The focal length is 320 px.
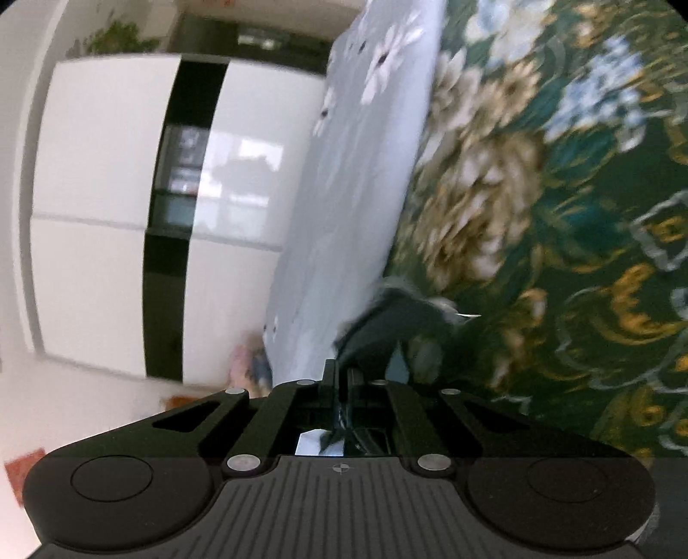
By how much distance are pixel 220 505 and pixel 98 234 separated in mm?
1356

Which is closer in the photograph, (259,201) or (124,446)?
(124,446)

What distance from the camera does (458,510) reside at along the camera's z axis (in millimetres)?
41

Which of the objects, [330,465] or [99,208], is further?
[99,208]

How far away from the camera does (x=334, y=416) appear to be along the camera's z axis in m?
0.097

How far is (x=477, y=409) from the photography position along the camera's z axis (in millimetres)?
80

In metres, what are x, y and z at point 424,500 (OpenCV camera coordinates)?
(0.014, 0.035, 0.045)

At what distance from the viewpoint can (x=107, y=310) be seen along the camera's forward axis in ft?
3.641

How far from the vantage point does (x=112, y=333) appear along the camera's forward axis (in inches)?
45.34

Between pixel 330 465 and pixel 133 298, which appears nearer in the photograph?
pixel 330 465

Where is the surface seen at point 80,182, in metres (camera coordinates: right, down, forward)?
(-1.007, -0.431, 0.887)

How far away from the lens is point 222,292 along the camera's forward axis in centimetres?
111.4

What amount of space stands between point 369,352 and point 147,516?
0.337ft

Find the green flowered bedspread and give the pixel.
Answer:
[559,215]

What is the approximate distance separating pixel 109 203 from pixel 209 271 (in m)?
0.502

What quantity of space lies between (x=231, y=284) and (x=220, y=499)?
3.684ft

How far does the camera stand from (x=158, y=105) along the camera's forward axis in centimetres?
87.7

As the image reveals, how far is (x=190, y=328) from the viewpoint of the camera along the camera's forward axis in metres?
1.150
